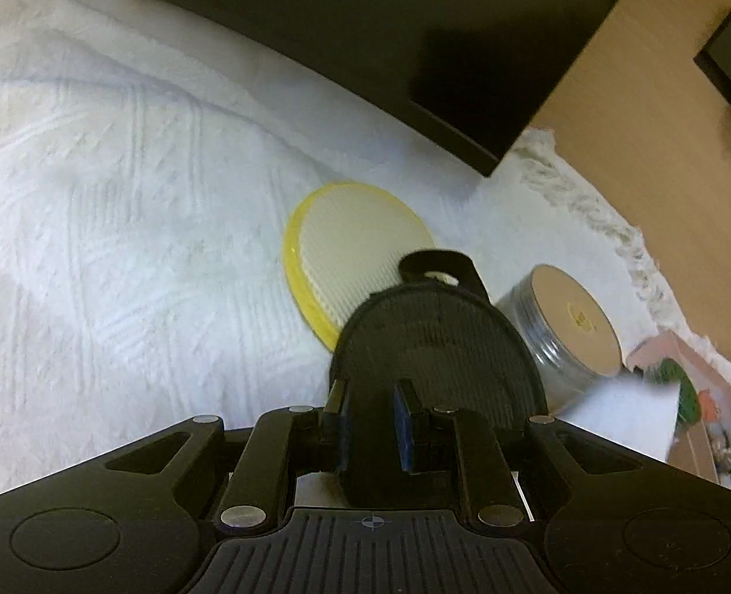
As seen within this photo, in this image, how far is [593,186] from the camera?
38.9cm

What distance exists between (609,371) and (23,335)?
27.3cm

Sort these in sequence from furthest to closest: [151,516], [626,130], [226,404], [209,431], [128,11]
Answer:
[626,130], [128,11], [226,404], [209,431], [151,516]

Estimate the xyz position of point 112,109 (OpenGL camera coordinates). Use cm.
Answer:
(-13.8, 9.9, -19.2)

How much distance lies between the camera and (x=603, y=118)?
37.5cm

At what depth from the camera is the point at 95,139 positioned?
0.603 ft

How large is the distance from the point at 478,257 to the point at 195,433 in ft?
1.012

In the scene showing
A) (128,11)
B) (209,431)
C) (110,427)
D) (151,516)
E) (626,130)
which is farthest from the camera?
(626,130)

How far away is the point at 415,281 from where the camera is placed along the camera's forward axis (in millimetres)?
208

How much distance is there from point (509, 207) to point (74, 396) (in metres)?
0.354

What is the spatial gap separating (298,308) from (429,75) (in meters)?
0.191

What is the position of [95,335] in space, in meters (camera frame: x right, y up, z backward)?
(-0.116, -0.017, -0.162)

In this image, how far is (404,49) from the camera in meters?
0.268

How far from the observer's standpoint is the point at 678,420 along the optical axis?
0.271 m

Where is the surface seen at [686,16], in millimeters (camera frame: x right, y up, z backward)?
(322, 277, -279)

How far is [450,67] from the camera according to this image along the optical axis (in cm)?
26.9

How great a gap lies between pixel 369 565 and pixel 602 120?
45.9 centimetres

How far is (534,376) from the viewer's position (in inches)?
6.83

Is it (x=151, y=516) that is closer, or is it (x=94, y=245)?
(x=151, y=516)

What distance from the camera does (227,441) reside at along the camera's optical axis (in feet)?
0.292

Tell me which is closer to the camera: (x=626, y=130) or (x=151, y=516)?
(x=151, y=516)

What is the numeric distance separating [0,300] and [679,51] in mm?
564

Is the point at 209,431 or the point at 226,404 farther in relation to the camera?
the point at 226,404
